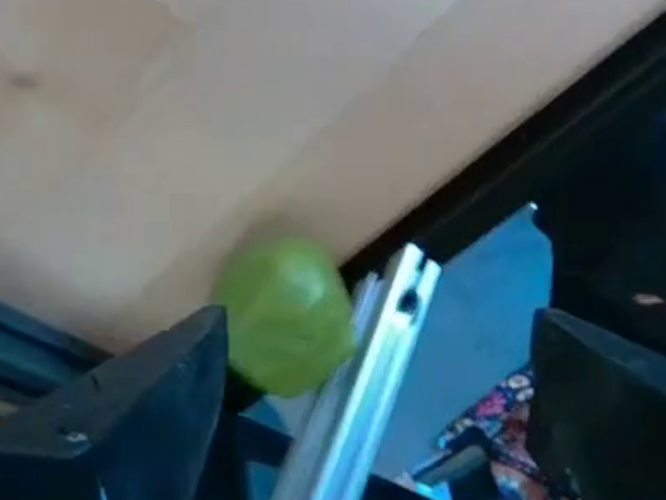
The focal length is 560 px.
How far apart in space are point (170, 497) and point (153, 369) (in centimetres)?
2.2

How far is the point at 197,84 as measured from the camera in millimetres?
176

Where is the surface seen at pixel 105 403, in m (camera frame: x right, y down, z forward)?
(-0.027, 0.018, 0.065)

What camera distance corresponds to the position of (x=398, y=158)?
21.1 centimetres

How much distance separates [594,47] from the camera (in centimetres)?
19.3

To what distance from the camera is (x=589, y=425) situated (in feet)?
0.272

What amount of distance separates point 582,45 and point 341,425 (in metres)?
0.156

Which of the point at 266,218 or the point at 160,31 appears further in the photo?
the point at 266,218

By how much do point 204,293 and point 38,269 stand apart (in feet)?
0.215

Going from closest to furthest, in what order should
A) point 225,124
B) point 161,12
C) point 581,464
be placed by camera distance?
point 581,464
point 161,12
point 225,124

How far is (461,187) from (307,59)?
0.261 feet

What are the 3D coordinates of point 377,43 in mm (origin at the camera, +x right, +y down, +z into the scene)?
(14, -67, 178)

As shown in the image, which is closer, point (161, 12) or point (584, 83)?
point (161, 12)

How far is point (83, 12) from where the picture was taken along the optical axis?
0.155 meters

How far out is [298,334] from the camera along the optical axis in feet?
0.631

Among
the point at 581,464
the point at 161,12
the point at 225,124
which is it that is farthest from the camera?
the point at 225,124

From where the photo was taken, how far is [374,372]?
7.86 inches

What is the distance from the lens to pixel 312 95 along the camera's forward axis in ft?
0.613

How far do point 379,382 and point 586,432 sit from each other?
0.120m

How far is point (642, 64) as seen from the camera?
191mm

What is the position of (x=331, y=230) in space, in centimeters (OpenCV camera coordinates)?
(-0.1, -0.8, 22.6)

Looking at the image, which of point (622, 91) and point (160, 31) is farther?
point (622, 91)
